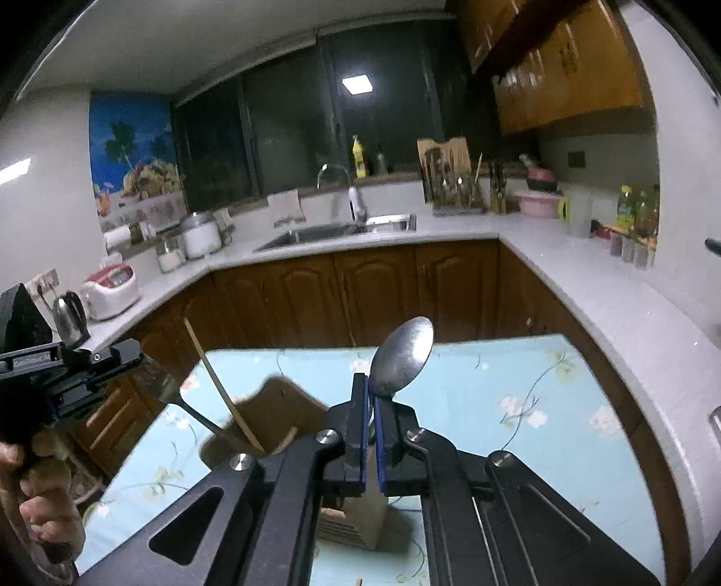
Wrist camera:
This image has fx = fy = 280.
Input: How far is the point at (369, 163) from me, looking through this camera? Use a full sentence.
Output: As far as I can tell, the point at (369, 163) is 1.538 m from the camera.
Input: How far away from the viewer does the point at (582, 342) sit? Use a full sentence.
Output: The point at (582, 342) appears at a camera distance of 0.427 m.
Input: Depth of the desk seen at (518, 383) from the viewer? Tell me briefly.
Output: The depth of the desk seen at (518, 383) is 0.374 m.
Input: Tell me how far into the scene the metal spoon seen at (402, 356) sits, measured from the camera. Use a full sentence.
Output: The distance between the lens and the metal spoon seen at (402, 356) is 0.106 m.
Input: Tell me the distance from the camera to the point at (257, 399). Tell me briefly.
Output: The depth at the point at (257, 399) is 0.218 m.
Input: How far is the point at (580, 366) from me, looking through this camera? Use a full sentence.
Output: As far as I can tell, the point at (580, 366) is 0.363 m from the camera.
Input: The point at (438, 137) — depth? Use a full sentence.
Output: The image puts the point at (438, 137) at a depth of 1.442 m.
